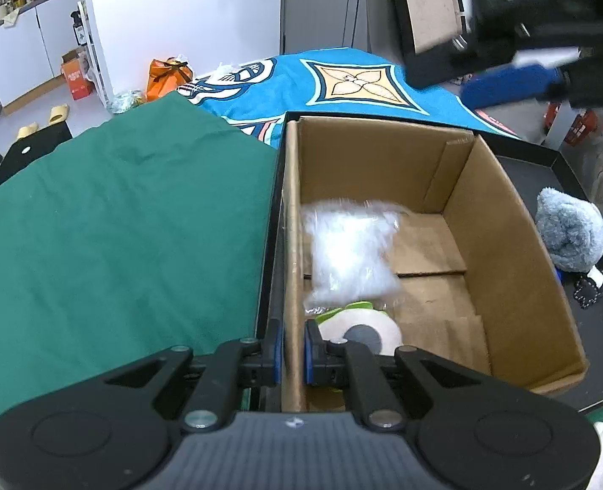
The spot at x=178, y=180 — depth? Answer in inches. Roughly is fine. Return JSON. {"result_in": 13}
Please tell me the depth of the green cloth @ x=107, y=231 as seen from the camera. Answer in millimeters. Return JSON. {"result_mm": 273}
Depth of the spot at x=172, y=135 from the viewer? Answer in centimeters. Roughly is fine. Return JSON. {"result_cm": 37}
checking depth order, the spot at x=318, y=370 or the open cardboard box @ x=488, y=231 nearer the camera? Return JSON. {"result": "spot at x=318, y=370"}
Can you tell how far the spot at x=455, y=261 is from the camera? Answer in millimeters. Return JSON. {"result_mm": 245}
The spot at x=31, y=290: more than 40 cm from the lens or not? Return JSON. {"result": false}
